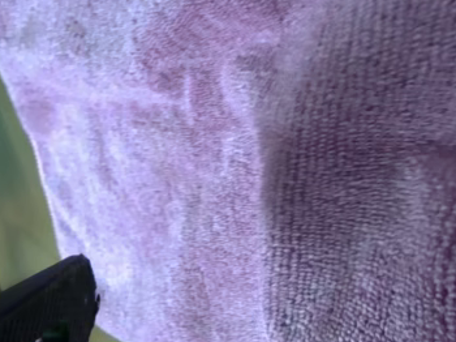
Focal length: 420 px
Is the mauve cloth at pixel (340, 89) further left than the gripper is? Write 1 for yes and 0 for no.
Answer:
0
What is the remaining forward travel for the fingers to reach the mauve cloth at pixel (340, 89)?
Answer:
0.9 cm.
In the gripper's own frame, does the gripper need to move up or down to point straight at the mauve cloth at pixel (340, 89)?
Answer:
Up.
